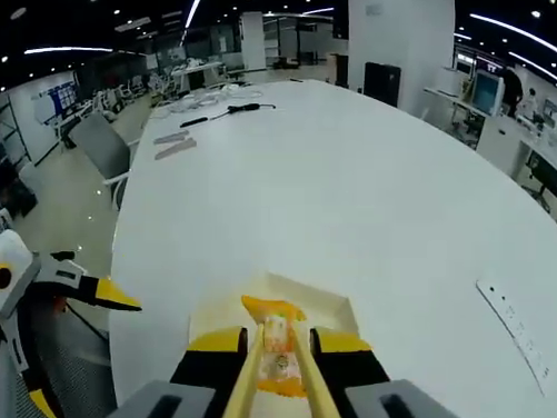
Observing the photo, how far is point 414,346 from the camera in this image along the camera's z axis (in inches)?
8.97

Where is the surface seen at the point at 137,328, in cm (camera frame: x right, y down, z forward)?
(-20.8, 17.0, 26.4)

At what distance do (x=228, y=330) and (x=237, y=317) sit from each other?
0.200 m

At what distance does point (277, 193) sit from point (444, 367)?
0.430 metres

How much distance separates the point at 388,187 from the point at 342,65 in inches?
129.80

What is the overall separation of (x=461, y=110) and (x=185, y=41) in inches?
239.44

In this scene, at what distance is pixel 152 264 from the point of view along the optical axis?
0.355 meters

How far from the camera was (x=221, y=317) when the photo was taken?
0.268m

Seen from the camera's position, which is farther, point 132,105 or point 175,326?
point 132,105

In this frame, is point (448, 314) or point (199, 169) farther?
point (199, 169)

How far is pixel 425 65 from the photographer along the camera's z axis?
1949 mm

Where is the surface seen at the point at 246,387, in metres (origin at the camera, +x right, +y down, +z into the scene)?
(-0.011, 0.056, 0.058)

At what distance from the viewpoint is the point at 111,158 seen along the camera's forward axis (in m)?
1.084

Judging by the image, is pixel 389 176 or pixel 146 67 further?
pixel 146 67

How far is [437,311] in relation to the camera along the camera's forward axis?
25.8 cm

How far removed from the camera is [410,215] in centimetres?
41.5

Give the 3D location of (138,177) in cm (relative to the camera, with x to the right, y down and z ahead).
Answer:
(-40.6, -9.9, 59.2)

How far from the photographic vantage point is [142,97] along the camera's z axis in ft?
16.657

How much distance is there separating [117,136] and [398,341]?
1707mm

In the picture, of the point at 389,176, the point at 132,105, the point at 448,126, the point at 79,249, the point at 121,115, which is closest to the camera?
the point at 389,176

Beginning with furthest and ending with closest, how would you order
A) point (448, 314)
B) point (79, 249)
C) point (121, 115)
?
point (121, 115) → point (79, 249) → point (448, 314)

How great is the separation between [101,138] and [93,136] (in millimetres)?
68

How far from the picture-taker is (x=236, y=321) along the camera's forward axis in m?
0.272
